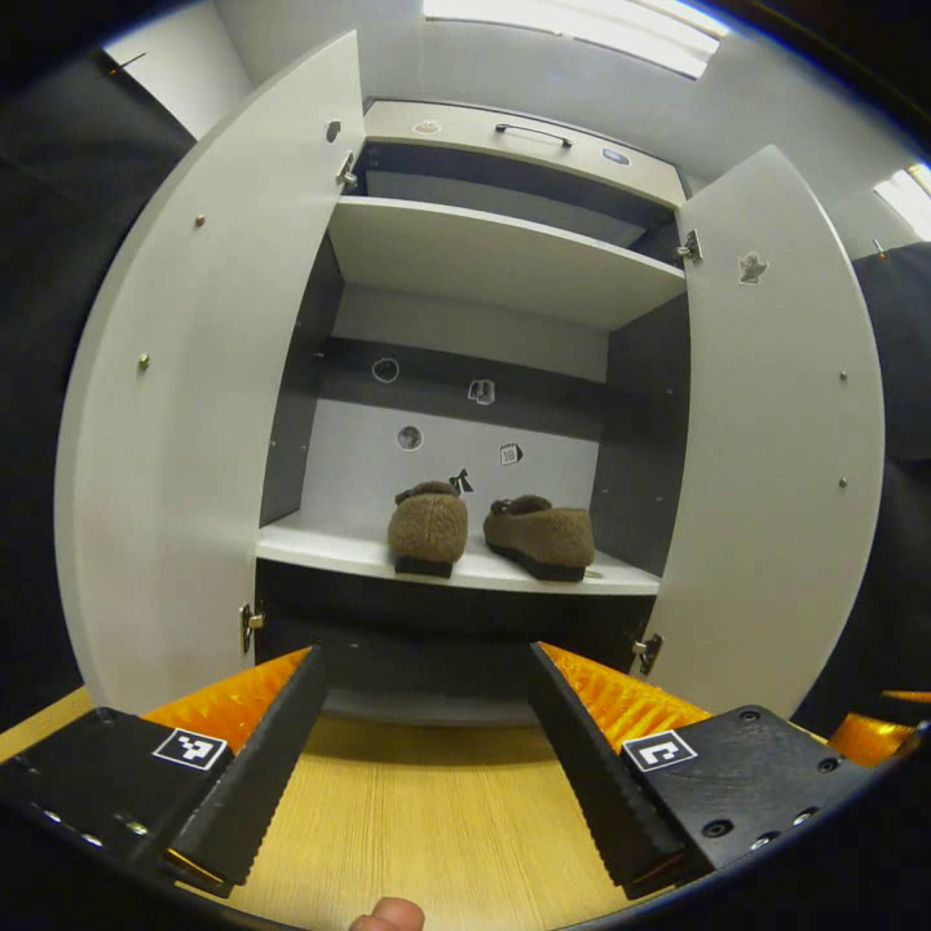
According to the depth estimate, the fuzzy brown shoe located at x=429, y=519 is 14.2 in from the camera.
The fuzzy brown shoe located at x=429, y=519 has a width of 2.8 in.
